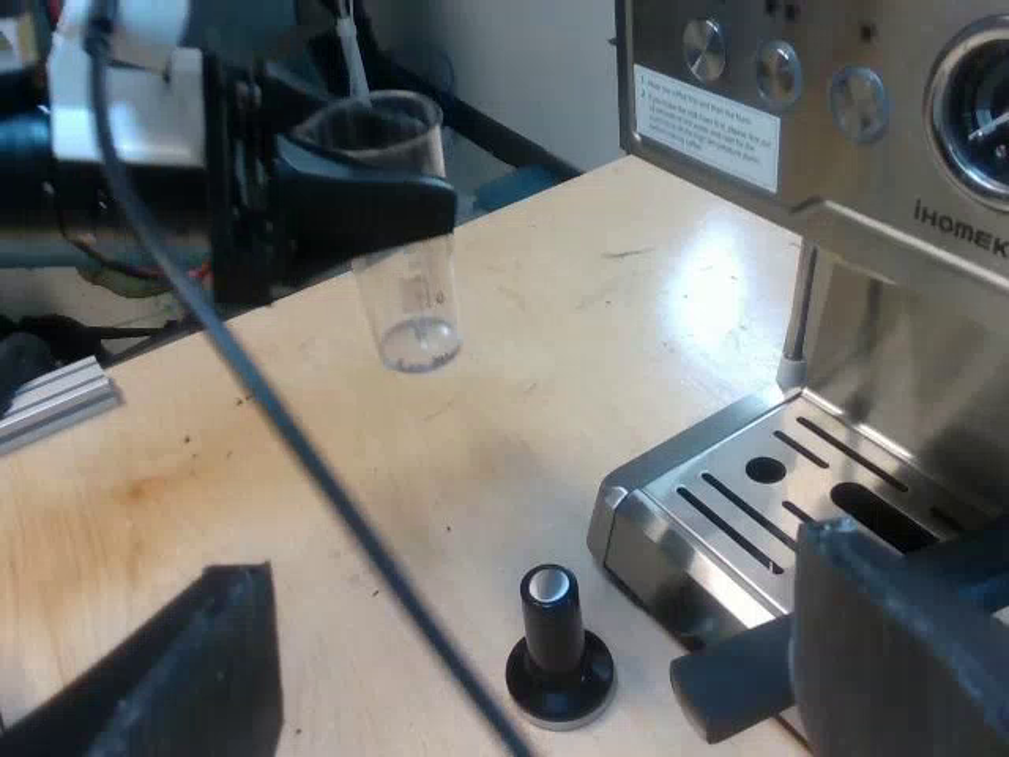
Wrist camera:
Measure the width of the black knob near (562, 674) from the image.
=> 4.3 cm
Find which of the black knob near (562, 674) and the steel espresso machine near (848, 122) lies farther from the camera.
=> the black knob
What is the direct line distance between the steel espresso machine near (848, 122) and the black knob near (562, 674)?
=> 26.3 cm
